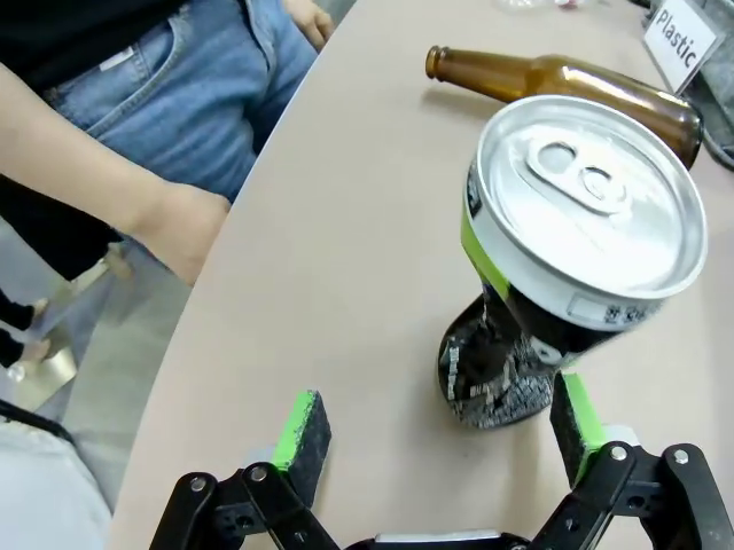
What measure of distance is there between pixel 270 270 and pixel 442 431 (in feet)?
0.41

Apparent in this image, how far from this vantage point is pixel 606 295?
0.06m

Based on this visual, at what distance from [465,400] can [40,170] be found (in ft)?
1.17

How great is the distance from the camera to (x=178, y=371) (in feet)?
0.66

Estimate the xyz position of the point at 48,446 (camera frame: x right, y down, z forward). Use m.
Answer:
(-0.946, 0.489, 0.901)

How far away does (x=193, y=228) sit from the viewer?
0.33m

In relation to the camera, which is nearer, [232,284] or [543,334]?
[543,334]

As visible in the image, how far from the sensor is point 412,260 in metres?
0.22

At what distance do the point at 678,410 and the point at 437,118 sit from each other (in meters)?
0.24

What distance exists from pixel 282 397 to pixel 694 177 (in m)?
0.30

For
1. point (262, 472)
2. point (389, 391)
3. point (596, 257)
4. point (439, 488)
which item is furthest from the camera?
point (389, 391)

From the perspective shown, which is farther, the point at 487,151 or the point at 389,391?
the point at 389,391

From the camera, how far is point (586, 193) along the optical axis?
0.07 m

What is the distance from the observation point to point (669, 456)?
77 mm

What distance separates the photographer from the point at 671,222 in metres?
0.07

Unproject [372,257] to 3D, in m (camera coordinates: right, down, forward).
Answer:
(0.002, -0.013, 0.222)

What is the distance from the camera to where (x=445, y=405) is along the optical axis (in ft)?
0.59
